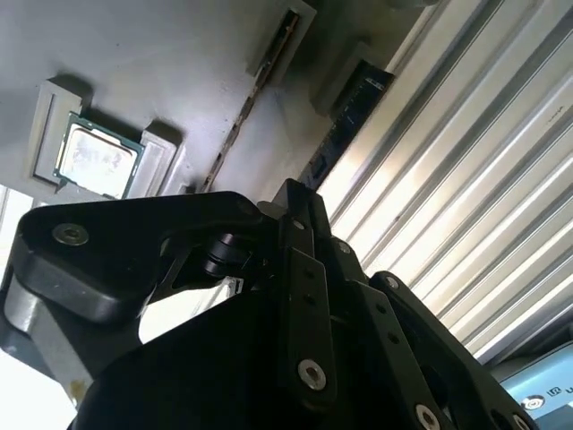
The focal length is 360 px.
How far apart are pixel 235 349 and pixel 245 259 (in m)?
0.05

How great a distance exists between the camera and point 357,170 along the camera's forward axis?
0.676 ft

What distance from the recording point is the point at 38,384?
29.3 cm

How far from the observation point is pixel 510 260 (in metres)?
0.24

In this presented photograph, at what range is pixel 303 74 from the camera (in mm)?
172

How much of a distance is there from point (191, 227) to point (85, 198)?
13.4 centimetres

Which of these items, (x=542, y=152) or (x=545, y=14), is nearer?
(x=545, y=14)

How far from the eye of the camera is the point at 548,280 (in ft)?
0.83

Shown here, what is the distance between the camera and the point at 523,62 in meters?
0.18

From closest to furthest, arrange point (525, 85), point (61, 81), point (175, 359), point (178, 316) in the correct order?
point (175, 359) → point (61, 81) → point (525, 85) → point (178, 316)

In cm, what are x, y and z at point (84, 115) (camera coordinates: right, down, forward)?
(-9.9, -4.9, 17.3)

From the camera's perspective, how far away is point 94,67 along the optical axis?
0.17 m

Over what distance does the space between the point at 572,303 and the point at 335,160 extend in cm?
24.6

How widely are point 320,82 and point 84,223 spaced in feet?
0.43

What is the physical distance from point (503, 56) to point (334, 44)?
89mm

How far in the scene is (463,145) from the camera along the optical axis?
0.20 metres

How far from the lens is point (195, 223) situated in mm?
96

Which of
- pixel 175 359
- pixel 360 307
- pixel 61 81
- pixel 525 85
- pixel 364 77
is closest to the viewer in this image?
pixel 175 359

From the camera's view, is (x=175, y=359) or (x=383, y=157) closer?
(x=175, y=359)

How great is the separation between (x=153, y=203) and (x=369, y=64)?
0.352ft

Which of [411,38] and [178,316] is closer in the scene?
[411,38]

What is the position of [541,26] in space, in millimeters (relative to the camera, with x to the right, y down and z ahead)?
(125, -92, 172)

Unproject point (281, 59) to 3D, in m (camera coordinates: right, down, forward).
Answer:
(-0.002, -0.068, 0.154)
